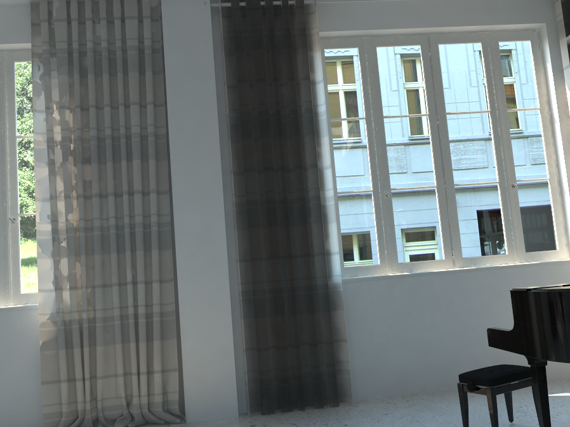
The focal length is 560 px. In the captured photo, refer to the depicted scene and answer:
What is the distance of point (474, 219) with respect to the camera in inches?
180

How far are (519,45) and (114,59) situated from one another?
132 inches

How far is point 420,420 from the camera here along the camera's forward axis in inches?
138

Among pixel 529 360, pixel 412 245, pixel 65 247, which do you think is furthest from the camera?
pixel 412 245

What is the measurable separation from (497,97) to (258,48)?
204 cm

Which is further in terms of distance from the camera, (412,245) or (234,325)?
(412,245)

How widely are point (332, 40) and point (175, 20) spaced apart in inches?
50.3

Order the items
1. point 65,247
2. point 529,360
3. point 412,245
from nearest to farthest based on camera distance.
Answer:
point 529,360 → point 65,247 → point 412,245

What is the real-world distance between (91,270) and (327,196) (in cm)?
185

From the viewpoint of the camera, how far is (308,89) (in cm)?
436

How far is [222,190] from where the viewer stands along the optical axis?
13.9 feet

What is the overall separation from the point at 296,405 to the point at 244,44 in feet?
9.07

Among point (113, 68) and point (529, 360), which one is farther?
point (113, 68)

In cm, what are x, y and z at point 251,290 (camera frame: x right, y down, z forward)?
(-25, 58, 425)

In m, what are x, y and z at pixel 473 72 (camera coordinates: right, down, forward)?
(1.59, -1.20, 4.73)

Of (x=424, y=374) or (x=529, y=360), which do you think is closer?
(x=529, y=360)

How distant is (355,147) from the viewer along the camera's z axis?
4574mm

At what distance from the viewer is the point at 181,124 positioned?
4265mm

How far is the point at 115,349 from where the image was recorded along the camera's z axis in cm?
408

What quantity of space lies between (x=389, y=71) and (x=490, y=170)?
3.86 feet

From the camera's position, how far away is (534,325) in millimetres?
2400

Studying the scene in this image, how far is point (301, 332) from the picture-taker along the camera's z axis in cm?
425

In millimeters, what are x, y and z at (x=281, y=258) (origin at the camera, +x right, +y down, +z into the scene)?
(-26, 343, 4279)
